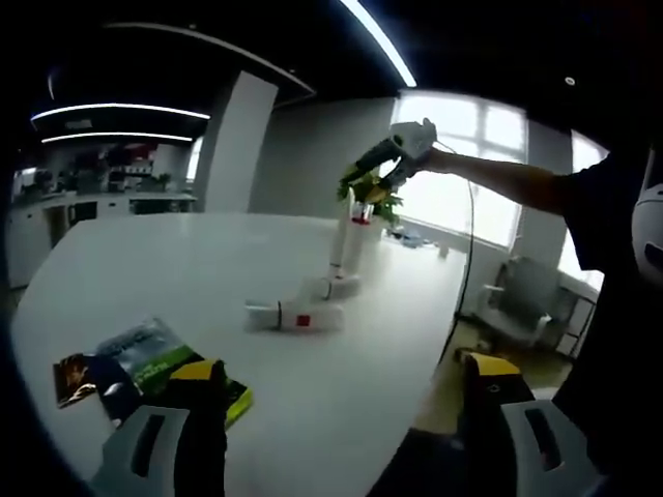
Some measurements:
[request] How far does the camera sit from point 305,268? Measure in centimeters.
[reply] ~49.8 centimeters.
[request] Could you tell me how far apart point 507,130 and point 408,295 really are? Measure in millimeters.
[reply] ~2642 millimeters.
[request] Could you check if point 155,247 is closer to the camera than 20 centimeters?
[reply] Nope.
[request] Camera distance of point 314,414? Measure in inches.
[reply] ~5.8 inches.
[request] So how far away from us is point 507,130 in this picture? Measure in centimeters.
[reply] ~163.9 centimeters.
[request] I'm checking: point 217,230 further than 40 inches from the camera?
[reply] Nope.
